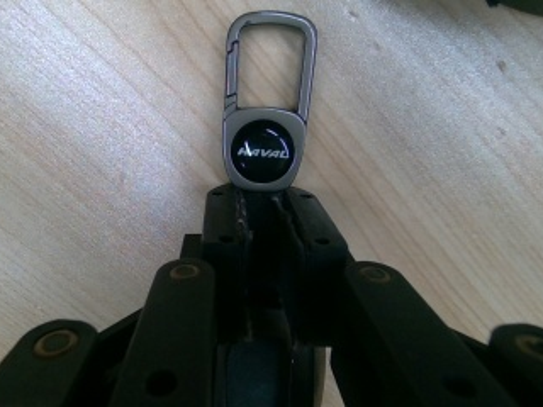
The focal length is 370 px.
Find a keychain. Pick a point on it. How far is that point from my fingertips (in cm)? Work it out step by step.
Where the fingertips would meet: pixel (257, 224), depth ~ 11.2 cm
Keychain: pixel (263, 128), depth ~ 7.9 cm
Forward = object depth - fingertip depth = 7.9 - 11.2 = -3.3 cm
Right of the fingertips ~ -0.1 cm
Down from the fingertips ~ -2.3 cm
Total distance = sqrt(forward**2 + right**2 + down**2) = sqrt((-3.3)**2 + (-0.1)**2 + (-2.3)**2) = 4.0 cm
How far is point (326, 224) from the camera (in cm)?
7.7
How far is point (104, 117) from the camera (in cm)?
9.9
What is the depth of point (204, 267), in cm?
7.3
